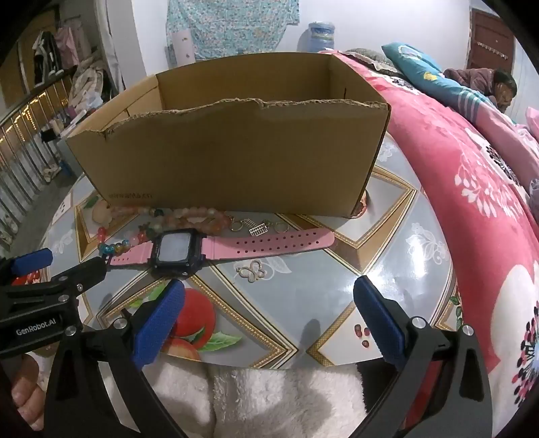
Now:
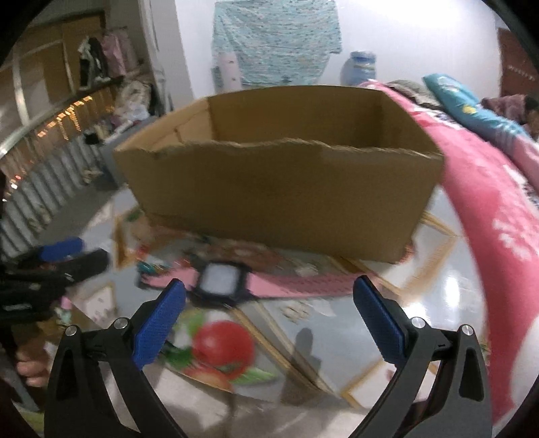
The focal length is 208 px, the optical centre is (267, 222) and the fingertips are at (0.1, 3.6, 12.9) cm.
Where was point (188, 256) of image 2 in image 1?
[145, 231]
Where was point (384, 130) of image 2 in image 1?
[334, 92]
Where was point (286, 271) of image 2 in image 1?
[239, 233]
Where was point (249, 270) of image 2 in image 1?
[203, 236]
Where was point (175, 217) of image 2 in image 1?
[130, 195]
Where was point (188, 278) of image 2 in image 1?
[146, 252]
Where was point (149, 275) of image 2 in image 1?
[110, 256]
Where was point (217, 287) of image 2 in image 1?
[173, 256]
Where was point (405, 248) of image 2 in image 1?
[359, 202]
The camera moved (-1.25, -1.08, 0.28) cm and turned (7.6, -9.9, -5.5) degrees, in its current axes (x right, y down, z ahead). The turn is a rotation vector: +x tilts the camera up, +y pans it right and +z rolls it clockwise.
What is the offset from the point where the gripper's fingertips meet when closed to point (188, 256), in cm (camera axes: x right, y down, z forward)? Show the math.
Same point in image 1: (145, 231)
Lens distortion: too large to triangulate
Estimated depth ≈ 21.1 cm
Right of the camera ≈ -8.5 cm
Down from the camera ≈ 3.7 cm
From the fingertips = (right, down, depth) − fingertips = (-8.5, 3.7, 21.1) − (0.1, 3.6, 12.9) = (-8.6, 0.1, 8.2) cm
If I closed now, would that point be between the fingertips? no
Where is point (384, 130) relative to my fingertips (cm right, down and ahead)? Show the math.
Same point in image 1: (334, 92)
Lens distortion: too large to triangulate
Estimated depth ≈ 24.5 cm
Right of the camera ≈ 17.0 cm
Down from the camera ≈ -13.4 cm
From the fingertips = (right, down, depth) − fingertips = (17.0, -13.4, 24.5) − (0.1, 3.6, 12.9) = (16.9, -17.0, 11.6) cm
If I closed now, would that point be between the fingertips? no
